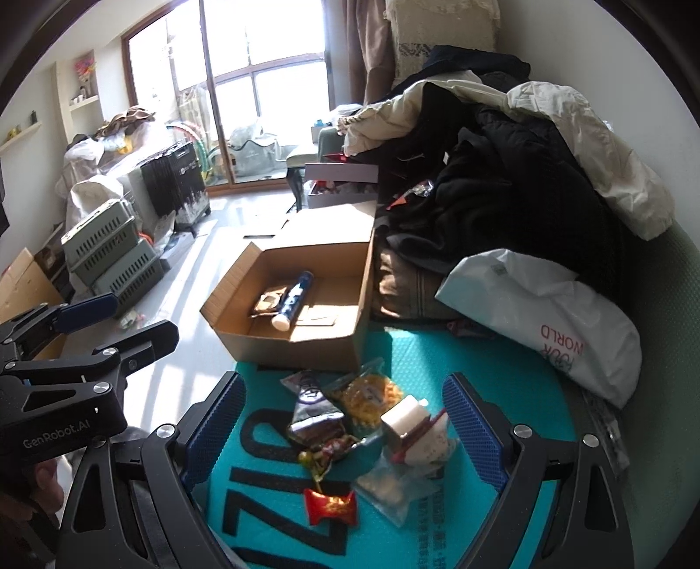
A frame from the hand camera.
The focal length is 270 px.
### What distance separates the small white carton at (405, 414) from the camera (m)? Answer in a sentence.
Relative to the camera, the small white carton at (405, 414) sits at a depth of 0.267 m.

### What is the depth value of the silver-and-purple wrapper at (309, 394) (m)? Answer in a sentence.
The depth of the silver-and-purple wrapper at (309, 394) is 0.340 m.

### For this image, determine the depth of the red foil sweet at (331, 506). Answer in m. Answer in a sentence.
The distance from the camera to the red foil sweet at (331, 506) is 0.250 m.

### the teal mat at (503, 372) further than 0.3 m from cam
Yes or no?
yes

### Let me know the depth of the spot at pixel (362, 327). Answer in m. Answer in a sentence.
Seen from the camera, the spot at pixel (362, 327) lies at a depth of 0.414 m.

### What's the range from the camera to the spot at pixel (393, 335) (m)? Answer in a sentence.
The image puts the spot at pixel (393, 335) at a depth of 0.464 m.

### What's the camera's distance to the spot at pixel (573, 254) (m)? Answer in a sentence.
From the look of it, the spot at pixel (573, 254) is 0.318 m from the camera.

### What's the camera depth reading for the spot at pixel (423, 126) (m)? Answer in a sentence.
The distance from the camera to the spot at pixel (423, 126) is 0.548 m.

